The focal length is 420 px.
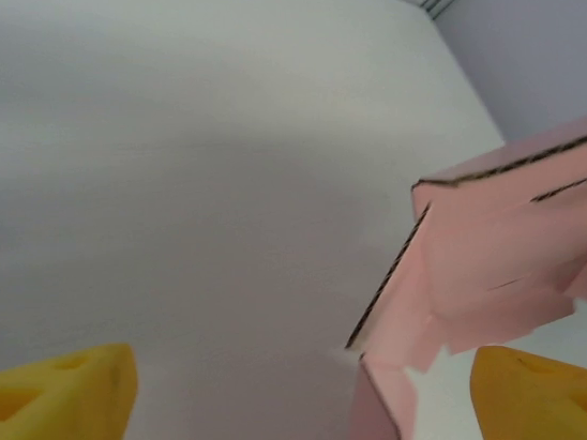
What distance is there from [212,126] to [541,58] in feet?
1.985

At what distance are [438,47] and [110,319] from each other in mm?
670

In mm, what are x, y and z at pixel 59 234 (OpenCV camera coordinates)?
(-118, 8, 211)

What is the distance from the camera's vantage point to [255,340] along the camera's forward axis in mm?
251

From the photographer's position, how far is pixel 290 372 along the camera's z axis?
255mm

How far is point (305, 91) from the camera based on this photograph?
398 millimetres

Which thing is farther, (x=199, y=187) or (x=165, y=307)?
(x=199, y=187)

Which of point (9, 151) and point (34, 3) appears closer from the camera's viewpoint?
point (9, 151)

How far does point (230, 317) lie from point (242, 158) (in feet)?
0.392

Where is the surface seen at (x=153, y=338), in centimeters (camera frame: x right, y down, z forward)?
(-7.2, 6.1, 21.6)

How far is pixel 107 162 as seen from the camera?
244 millimetres

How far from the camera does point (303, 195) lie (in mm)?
332

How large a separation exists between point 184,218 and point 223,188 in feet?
0.131

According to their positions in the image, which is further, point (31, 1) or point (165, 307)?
point (31, 1)

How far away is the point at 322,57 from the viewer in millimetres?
447

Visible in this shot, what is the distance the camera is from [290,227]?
309 mm

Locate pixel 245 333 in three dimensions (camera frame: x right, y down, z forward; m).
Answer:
(-0.028, 0.067, 0.249)

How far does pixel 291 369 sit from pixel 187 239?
101 mm

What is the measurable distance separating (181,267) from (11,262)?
0.272 ft

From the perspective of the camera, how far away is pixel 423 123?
1.711 ft

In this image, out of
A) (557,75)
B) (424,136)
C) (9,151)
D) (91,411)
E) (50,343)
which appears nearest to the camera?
(91,411)

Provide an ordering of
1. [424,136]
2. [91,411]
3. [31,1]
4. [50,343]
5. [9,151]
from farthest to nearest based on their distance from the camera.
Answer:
[424,136]
[31,1]
[9,151]
[50,343]
[91,411]

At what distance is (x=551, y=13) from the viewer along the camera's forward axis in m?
0.639
